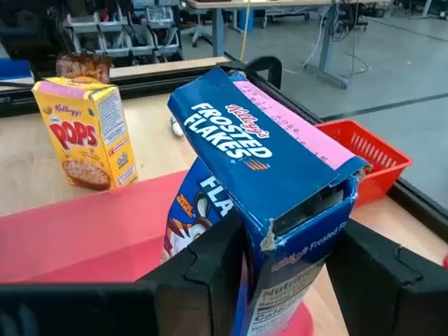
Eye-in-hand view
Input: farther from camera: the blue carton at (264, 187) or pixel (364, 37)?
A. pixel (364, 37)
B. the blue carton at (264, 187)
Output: A.
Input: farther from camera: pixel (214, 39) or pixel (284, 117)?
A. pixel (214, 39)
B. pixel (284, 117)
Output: A.
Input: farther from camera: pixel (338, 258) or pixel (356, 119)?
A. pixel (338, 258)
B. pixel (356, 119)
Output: B.
